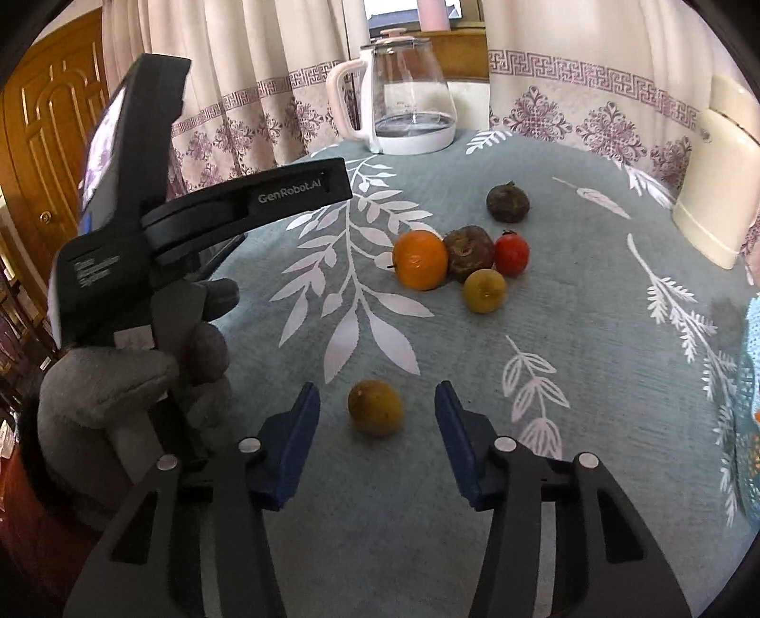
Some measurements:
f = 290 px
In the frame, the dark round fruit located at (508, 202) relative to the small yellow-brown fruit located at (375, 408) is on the right.
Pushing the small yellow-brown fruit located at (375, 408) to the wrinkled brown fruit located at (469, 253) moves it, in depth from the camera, farther
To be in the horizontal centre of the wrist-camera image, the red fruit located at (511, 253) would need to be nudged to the left.
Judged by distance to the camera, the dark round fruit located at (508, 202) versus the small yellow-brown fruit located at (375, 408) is farther.
